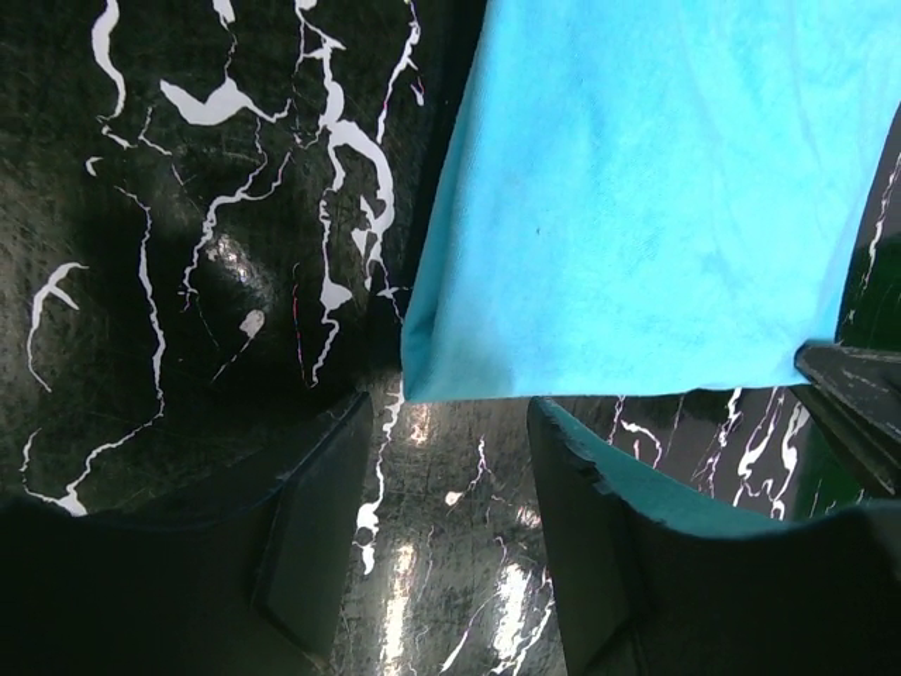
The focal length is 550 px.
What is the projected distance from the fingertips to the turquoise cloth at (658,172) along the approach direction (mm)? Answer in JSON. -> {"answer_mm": 57}
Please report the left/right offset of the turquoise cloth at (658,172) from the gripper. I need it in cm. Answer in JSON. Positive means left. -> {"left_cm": -6.1}
